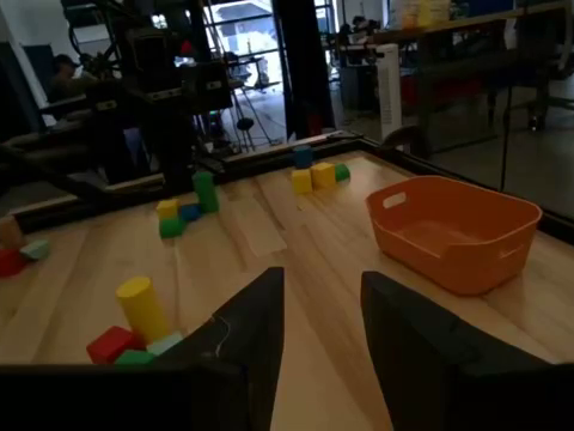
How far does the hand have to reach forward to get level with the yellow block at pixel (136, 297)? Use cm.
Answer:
18.5 centimetres
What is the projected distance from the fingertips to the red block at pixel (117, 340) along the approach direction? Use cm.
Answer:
16.7 centimetres
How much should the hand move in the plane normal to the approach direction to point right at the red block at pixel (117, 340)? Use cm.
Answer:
Left 15.4 centimetres; down 15.0 centimetres
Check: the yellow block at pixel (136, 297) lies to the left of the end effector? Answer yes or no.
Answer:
Yes
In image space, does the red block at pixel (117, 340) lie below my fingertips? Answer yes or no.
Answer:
Yes
